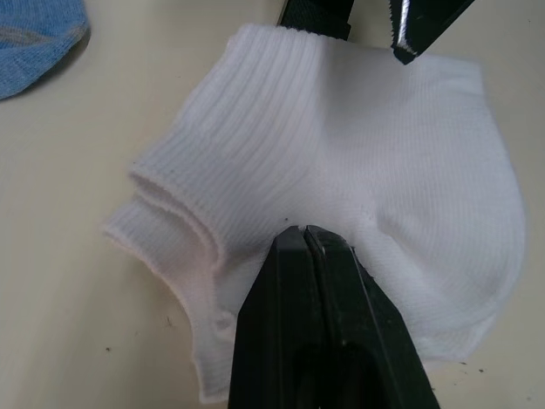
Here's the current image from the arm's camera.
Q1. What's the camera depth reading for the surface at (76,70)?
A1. 14.6 centimetres

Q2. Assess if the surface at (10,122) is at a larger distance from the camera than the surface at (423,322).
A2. yep

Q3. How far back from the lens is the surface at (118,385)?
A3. 9.0 centimetres

